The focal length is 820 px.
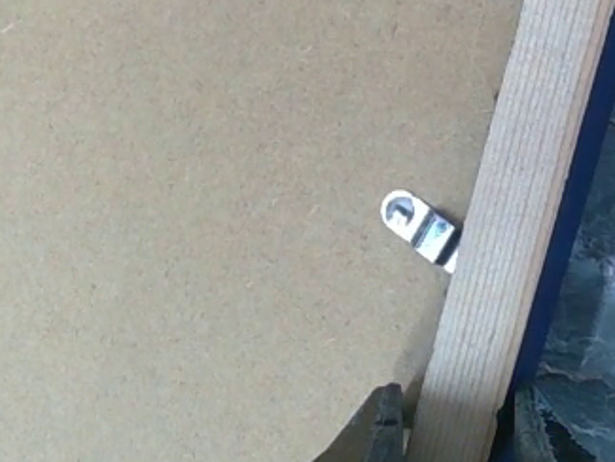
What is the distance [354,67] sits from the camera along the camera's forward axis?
6.16 inches

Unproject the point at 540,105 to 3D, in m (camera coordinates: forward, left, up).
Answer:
(0.131, -0.038, 0.021)

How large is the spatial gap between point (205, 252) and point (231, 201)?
12 millimetres

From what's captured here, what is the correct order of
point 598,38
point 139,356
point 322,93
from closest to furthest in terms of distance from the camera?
point 598,38, point 322,93, point 139,356

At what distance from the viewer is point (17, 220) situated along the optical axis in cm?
20.1

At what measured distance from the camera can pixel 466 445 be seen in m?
0.132

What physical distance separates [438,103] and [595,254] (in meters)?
0.040

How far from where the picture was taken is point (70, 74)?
0.193m

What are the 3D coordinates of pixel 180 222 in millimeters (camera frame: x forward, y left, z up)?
(177, 25, 1)

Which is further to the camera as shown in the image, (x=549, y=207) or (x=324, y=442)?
(x=324, y=442)

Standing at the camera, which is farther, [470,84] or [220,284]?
[220,284]

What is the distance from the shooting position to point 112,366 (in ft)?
0.616

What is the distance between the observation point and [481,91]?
0.144m

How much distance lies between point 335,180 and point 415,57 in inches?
1.07

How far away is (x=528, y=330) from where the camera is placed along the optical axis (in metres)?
0.136

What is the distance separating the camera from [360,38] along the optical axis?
15.6 cm

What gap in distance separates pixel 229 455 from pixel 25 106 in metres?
0.091

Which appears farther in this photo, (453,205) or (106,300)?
(106,300)

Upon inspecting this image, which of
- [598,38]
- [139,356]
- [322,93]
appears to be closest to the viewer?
[598,38]

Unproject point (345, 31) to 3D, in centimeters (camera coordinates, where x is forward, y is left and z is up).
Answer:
(15.8, -0.8, 3.7)

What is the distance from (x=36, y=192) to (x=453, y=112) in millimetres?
100

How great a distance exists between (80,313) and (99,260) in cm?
1.3

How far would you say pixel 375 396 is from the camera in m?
0.138
